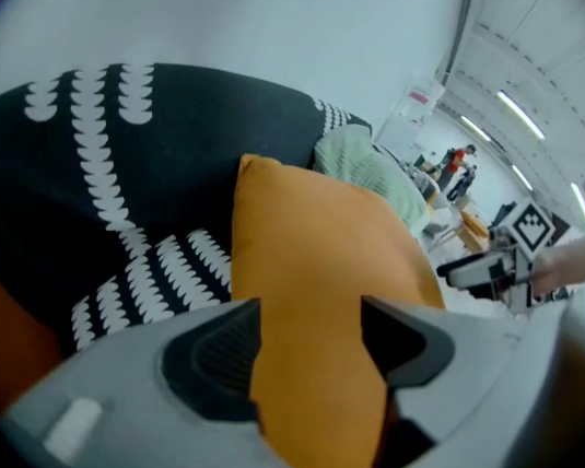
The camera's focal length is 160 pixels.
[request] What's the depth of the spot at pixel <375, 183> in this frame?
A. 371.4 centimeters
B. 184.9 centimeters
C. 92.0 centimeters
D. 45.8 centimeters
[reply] D
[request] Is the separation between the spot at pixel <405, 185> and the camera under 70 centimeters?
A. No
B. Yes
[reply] B
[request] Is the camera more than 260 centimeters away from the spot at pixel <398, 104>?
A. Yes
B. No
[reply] B
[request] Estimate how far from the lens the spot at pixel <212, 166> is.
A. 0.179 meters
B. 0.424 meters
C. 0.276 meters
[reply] C
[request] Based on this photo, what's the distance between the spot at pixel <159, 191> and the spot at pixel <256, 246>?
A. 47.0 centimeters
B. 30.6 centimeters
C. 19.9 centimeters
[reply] C
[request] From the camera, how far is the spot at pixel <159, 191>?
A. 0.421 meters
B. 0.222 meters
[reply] B
